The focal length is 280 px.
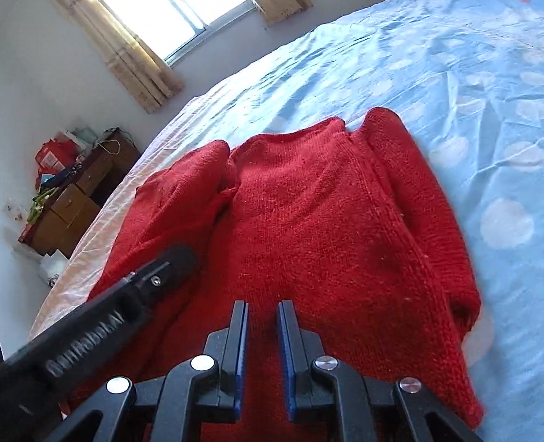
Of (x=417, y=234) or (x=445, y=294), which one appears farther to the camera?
(x=417, y=234)

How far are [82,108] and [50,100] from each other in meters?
0.435

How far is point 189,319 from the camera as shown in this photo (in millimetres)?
130

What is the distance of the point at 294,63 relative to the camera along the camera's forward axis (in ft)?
1.903

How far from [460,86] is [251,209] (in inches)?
8.22

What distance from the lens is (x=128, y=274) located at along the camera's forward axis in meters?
0.130

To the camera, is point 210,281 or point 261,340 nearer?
point 261,340

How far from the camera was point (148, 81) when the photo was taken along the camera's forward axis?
69.93 inches

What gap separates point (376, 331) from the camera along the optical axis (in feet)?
0.278

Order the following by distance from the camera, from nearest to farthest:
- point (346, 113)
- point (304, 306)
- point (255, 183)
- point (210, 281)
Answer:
1. point (304, 306)
2. point (210, 281)
3. point (255, 183)
4. point (346, 113)

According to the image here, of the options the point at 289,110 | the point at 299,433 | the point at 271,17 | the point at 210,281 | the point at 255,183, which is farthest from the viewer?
the point at 271,17

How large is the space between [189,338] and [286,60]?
73.0 centimetres

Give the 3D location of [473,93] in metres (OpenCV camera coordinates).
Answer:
(0.163, -0.105, 0.163)

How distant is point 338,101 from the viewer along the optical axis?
285 mm

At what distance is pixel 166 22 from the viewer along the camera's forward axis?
64.08 inches

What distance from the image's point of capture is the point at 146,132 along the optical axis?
213.9cm

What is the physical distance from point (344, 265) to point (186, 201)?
0.342 ft

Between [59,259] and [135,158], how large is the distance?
108.9cm

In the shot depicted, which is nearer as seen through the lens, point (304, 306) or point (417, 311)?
point (417, 311)

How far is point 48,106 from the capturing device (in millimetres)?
1847

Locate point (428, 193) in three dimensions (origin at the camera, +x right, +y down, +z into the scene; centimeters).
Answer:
(7.5, -1.4, 11.8)

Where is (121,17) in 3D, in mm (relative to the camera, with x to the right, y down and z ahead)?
(-1139, -1621, 1489)

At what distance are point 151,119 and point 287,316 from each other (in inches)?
94.10
